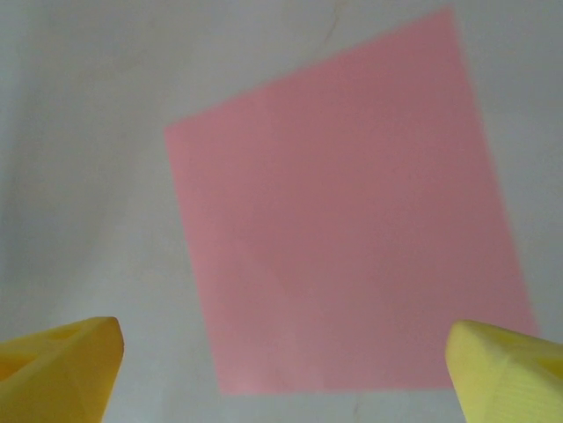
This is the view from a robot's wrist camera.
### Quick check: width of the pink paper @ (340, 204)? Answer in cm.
Around 19 cm.

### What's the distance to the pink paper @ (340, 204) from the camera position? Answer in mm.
Around 202 mm.

